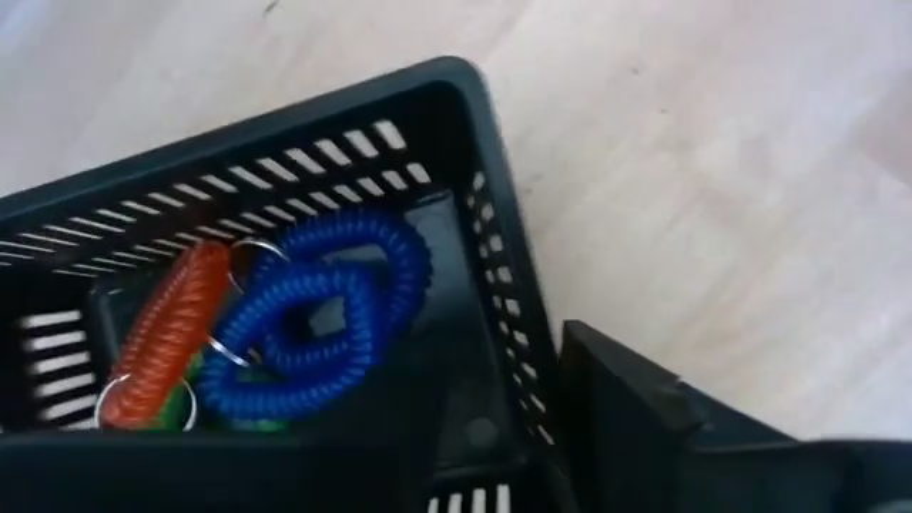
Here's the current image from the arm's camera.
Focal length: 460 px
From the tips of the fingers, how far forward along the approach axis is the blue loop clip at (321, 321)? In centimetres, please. 3 centimetres.
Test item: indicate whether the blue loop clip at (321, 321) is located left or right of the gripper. Left.
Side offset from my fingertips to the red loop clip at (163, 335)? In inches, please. Left: 4 inches.
